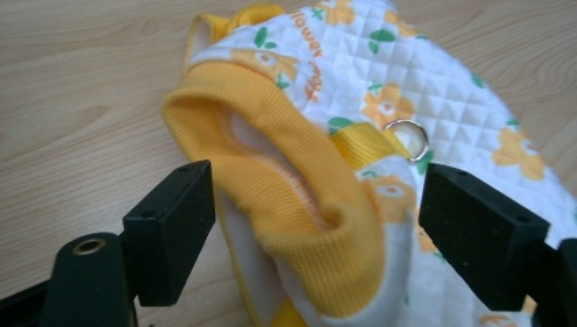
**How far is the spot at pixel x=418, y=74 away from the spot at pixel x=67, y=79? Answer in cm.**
The spot at pixel x=418, y=74 and the spot at pixel x=67, y=79 sit about 19.8 cm from each other.

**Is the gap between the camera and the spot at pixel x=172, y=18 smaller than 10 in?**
Yes.

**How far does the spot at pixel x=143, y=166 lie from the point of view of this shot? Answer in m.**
Measured from the camera, the spot at pixel x=143, y=166 is 0.148 m away.

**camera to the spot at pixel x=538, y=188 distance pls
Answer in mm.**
The spot at pixel x=538, y=188 has a depth from the camera of 129 mm.

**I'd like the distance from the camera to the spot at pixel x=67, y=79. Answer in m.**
The spot at pixel x=67, y=79 has a depth from the camera of 0.168 m.

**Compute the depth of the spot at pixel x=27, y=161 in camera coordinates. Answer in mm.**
The distance from the camera to the spot at pixel x=27, y=161 is 142 mm.

